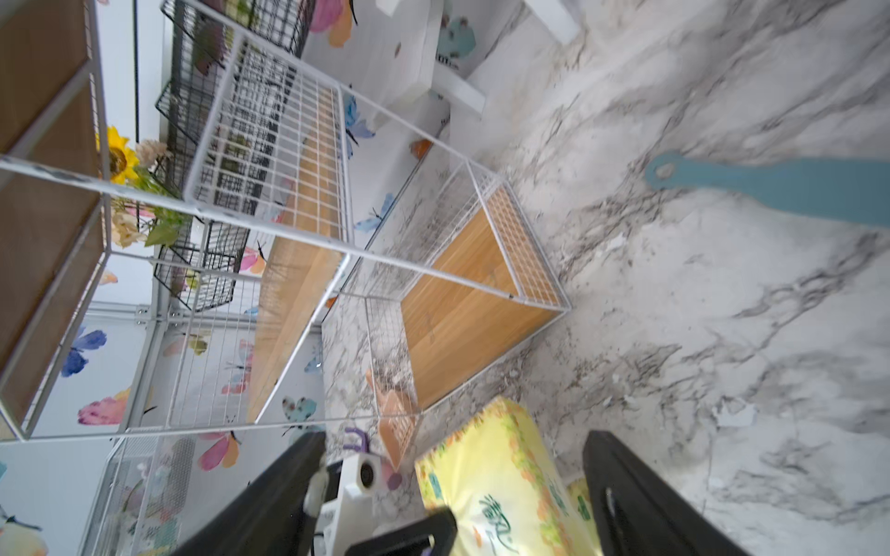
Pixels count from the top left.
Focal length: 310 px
Input: Relative to the gripper, how far over to the left or right is the teal handle (cm)? Tell me briefly.
Output: 24.2 cm to the right or so.
Input: Relative to my fingertips, how far to the side is the yellow pack at <486, 473> (cm)? Tell me briefly.
Output: Something like 2.4 cm to the right.
Input: How much more must the gripper move forward for its fingers to be level with the teal handle (cm)? Tell me briefly.
Output: I'd say 16.0 cm.
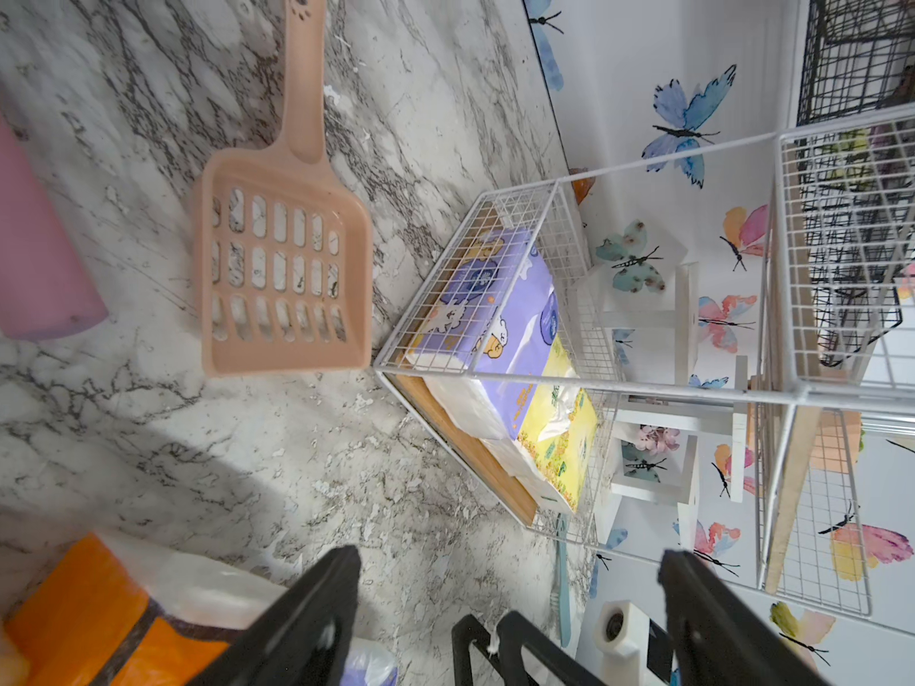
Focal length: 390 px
Input: Relative to the gripper, how far over to the left or right is the peach slotted scoop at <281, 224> (cm)? Tell me briefly.
Output: 12.2 cm to the left or so.
Input: How much more must the gripper move forward for its fingers to be level with the peach slotted scoop (cm)? Tell me briefly.
Output: I'd say 15.1 cm.
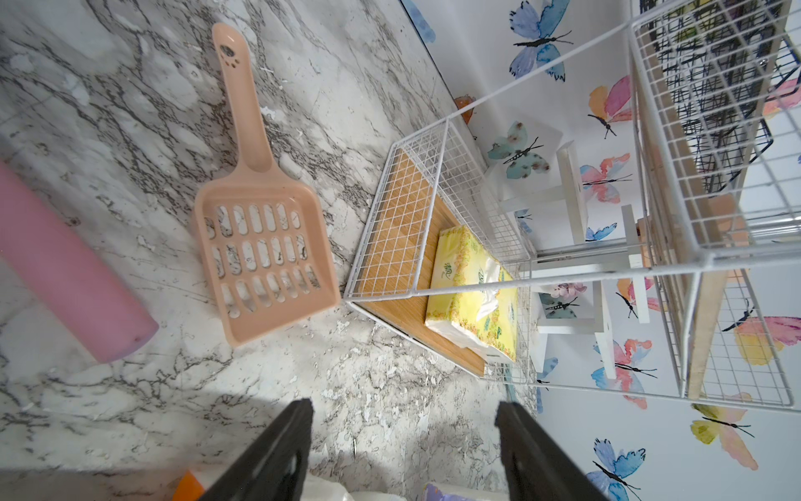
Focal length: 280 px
Input: Relative to the gripper, how far over to the left or right is the peach slotted scoop (cm)? Tell me briefly.
Output: 10.8 cm to the left or so.
Input: How much more must the gripper move forward for its fingers to be level with the peach slotted scoop (cm)? Tell me briefly.
Output: I'd say 13.4 cm.
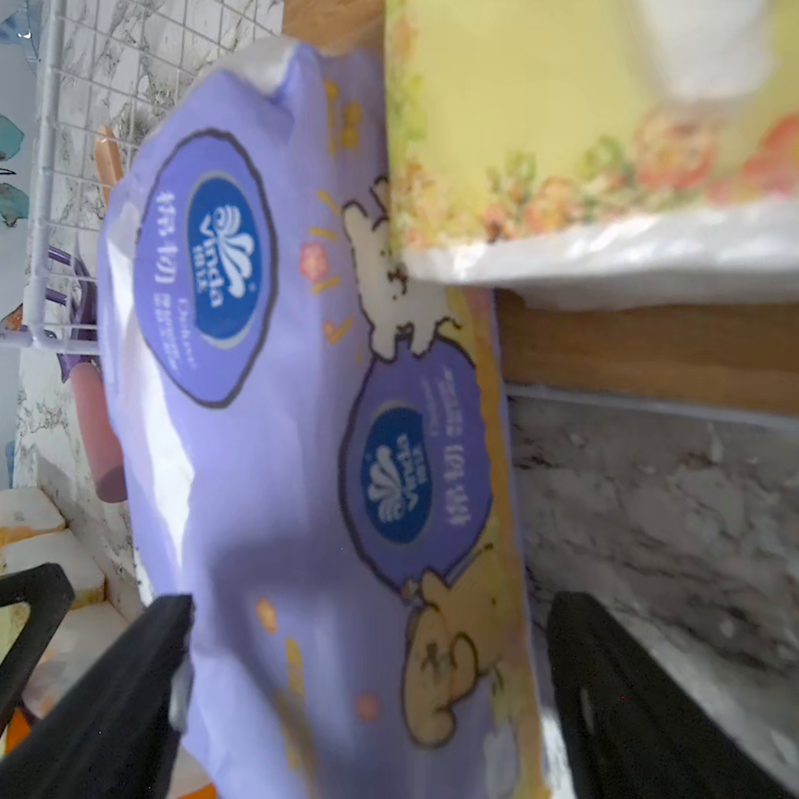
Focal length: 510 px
Input: Relative to the gripper, how far over to the left or right is the lilac pack (cm)? Tell me briefly.
Output: 0.9 cm to the left or so.
Input: How much more must the gripper move forward for its fingers to be level with the lilac pack (cm)? Tell me briefly.
Output: I'd say 0.6 cm.
